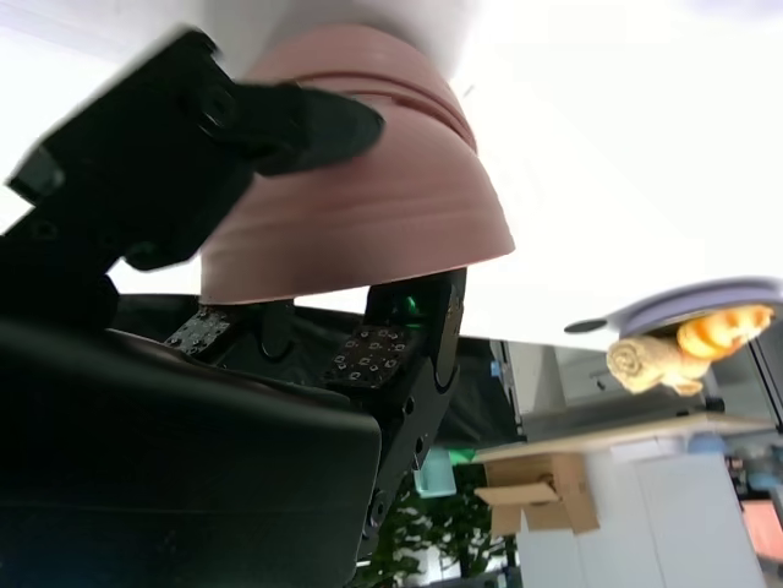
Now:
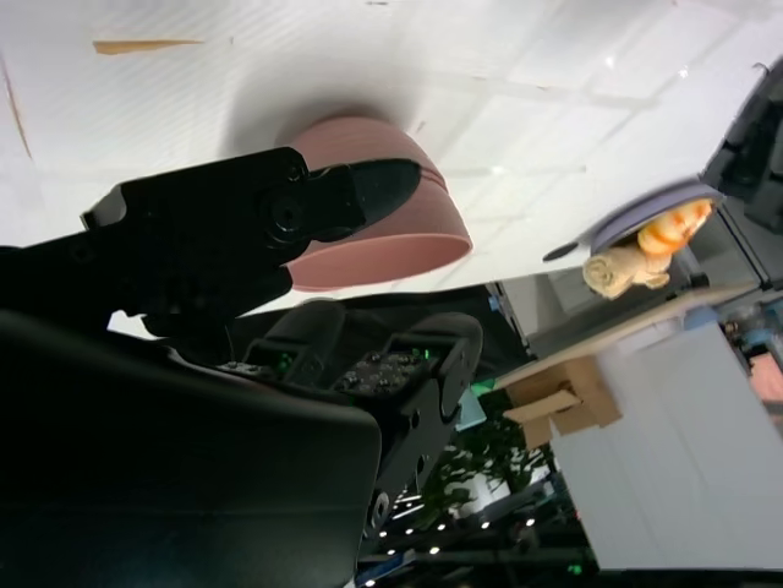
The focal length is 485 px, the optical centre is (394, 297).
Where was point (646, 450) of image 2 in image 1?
[617, 572]
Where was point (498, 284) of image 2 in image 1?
[504, 348]
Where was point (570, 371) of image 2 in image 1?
[555, 465]
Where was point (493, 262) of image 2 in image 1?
[508, 314]
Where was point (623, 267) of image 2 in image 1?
[655, 360]
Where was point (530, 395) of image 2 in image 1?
[508, 477]
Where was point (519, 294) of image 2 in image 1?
[522, 368]
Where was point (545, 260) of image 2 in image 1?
[566, 330]
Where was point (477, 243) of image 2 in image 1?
[497, 286]
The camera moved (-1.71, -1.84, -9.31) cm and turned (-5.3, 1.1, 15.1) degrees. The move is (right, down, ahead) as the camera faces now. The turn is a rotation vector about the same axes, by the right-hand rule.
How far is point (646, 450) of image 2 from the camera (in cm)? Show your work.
In image 1: (617, 572)
Lens distortion: small
With the camera's turn undone = (617, 572) rotated by (5.3, -1.1, -15.1) degrees = (652, 452)
Parallax in x = 652 - 646 = 6 px, too small to triangulate
Estimated depth ≈ 215.8 cm
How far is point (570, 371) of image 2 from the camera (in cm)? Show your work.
In image 1: (555, 465)
Lens distortion: small
With the camera's turn undone = (555, 465) rotated by (5.3, -1.1, -15.1) degrees = (572, 371)
Parallax in x = 572 - 570 = 2 px, too small to triangulate
Estimated depth ≈ 224.0 cm
